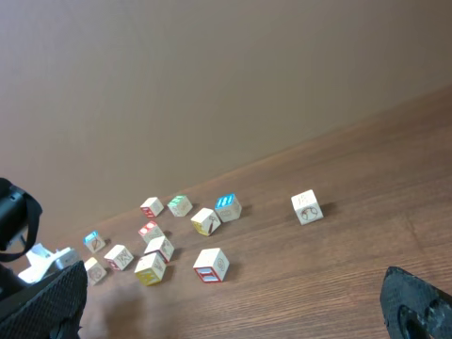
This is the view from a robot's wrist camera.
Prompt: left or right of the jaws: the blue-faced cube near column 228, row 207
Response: left

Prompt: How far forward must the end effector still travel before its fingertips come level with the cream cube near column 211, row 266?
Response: 8.3 inches

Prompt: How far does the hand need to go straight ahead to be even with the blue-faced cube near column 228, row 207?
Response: 13.2 inches

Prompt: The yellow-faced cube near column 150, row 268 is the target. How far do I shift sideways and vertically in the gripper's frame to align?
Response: 4.7 inches left; 9.1 inches down

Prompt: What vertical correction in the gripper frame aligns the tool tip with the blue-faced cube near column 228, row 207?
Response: 7.1 inches down

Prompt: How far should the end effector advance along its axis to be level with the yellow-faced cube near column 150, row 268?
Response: 10.0 inches

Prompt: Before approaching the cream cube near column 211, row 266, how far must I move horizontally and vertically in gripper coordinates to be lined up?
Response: 1.1 inches left; 7.4 inches down

